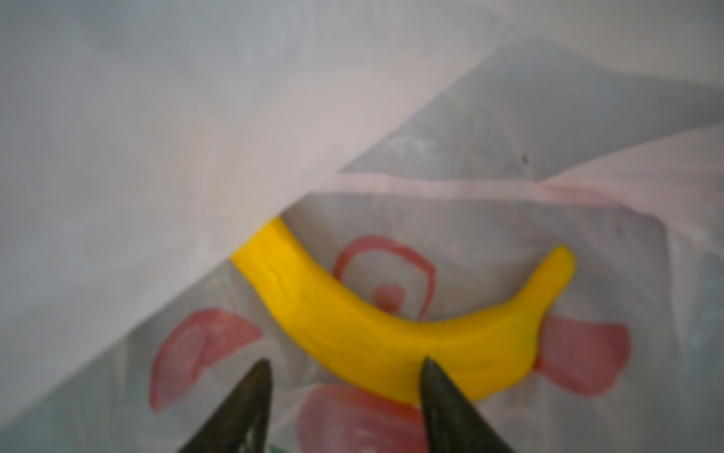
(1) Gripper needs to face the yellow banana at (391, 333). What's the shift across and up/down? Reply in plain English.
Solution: The end effector points straight at the yellow banana at (391, 333) after shifting 2.0 cm to the right and 0.1 cm up.
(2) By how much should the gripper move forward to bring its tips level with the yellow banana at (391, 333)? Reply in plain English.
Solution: The remaining forward travel before the fingers are even with the yellow banana at (391, 333) is 1.5 cm.
